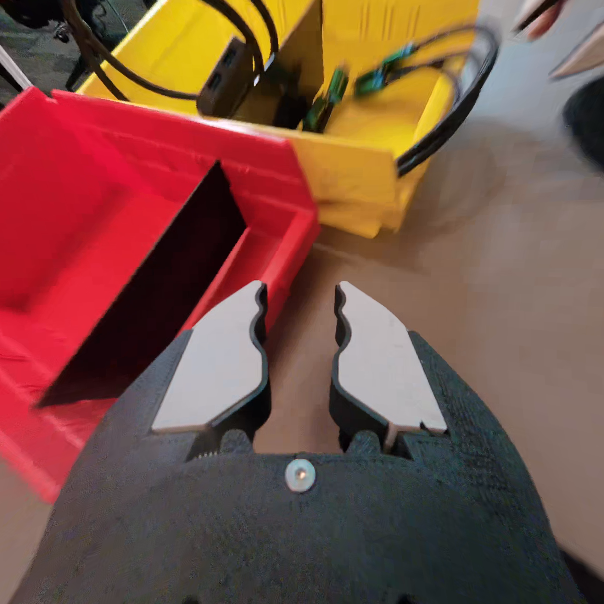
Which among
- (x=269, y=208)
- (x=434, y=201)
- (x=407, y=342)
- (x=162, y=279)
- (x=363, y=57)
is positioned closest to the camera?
(x=407, y=342)

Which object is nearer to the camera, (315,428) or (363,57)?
(315,428)

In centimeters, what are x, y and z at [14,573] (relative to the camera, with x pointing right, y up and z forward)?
(-21.2, -20.0, 18.6)

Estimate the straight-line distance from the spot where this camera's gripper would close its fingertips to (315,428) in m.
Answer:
0.117

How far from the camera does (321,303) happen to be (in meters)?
0.227

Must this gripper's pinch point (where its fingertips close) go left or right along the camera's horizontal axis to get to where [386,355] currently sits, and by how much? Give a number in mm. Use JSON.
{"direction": "right", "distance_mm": 28}

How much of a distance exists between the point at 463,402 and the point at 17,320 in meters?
0.369

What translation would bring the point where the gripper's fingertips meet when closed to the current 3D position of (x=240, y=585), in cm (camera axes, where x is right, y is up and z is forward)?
(-0.9, -5.1, -10.7)

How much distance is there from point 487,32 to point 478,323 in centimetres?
21.7

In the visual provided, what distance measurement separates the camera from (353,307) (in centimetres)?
10.6

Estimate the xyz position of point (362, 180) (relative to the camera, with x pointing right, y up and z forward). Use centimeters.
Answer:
(4.2, 8.5, 17.7)

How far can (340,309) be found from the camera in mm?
104

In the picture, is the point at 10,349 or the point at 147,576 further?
the point at 10,349

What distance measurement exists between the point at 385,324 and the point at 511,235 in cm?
20.3

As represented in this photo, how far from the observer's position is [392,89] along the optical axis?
285 millimetres

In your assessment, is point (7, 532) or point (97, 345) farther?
point (7, 532)

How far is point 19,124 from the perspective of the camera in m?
0.235

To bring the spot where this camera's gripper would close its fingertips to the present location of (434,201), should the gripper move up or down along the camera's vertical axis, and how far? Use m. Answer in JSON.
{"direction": "up", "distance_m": 0.087}

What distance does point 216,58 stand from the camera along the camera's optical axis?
30.8 centimetres

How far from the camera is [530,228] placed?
21.8cm

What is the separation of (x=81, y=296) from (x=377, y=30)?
408 mm

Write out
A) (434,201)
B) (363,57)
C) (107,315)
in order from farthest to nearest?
(363,57) > (434,201) > (107,315)

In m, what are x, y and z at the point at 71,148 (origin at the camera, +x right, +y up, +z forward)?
(-0.248, 0.166, 0.273)

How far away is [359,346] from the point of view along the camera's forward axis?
0.087m

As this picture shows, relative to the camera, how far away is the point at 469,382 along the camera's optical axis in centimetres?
18.7

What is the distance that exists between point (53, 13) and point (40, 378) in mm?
2292

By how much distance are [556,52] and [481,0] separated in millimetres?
133
